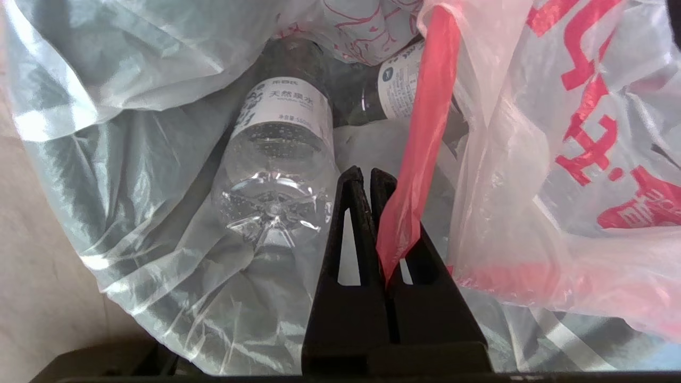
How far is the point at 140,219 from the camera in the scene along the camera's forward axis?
0.141 m

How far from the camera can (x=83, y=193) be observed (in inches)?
4.88

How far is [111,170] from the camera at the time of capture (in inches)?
5.17

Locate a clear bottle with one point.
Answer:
[277, 175]

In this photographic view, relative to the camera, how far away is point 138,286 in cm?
13.5

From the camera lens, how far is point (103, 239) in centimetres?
13.0
